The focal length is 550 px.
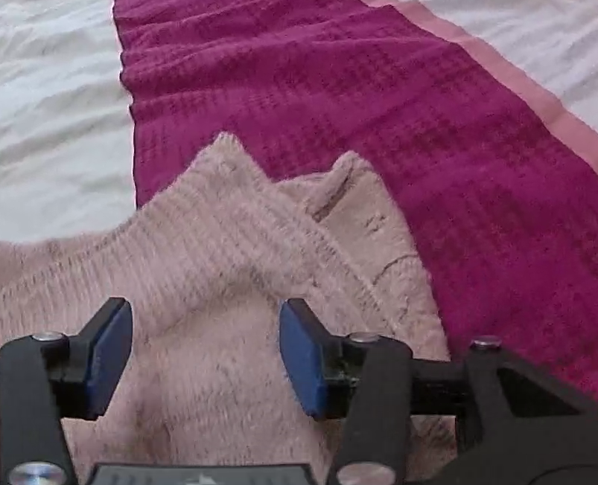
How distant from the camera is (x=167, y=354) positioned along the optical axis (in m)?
0.184

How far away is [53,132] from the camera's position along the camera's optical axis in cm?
37.1

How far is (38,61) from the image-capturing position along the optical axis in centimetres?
56.2

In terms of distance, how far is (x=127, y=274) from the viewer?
0.217m

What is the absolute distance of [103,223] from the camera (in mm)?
276

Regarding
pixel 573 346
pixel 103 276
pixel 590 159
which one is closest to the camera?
pixel 573 346

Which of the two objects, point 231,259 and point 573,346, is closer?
point 573,346

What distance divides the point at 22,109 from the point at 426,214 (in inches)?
15.37

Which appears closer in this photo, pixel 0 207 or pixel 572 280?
pixel 572 280

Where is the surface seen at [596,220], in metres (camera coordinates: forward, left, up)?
(0.168, -0.101, 0.005)

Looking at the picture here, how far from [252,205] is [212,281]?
0.114 feet

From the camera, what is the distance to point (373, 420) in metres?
0.075

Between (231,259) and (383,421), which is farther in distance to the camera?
(231,259)

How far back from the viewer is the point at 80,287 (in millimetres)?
222

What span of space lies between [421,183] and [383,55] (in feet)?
0.305

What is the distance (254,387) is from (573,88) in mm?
175

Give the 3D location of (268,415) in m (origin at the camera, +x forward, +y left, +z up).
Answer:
(0.156, 0.008, -0.050)

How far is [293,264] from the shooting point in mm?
188

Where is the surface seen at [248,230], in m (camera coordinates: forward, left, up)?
(0.208, 0.019, 0.005)

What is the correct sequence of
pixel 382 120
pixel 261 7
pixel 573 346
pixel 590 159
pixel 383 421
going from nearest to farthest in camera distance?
pixel 383 421 < pixel 573 346 < pixel 590 159 < pixel 382 120 < pixel 261 7

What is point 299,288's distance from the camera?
181 millimetres

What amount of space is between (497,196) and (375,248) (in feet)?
0.161
